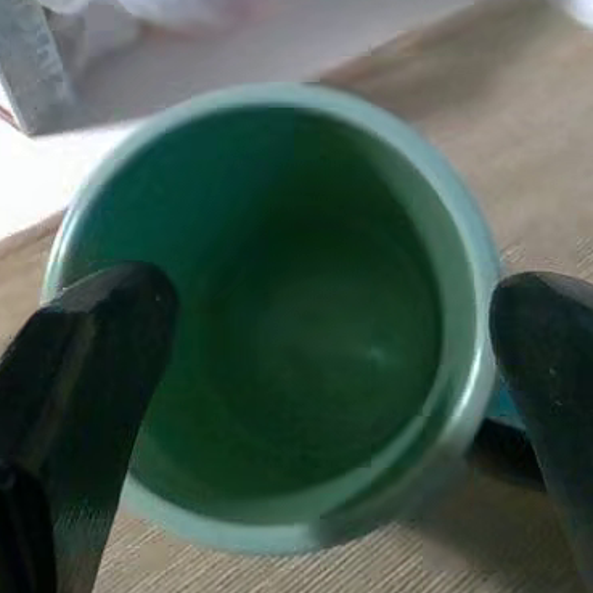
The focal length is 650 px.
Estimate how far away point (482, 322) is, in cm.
10.6
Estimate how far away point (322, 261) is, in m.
0.160
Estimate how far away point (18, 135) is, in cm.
32.6
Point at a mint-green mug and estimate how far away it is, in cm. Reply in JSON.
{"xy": [323, 245], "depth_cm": 16.0}
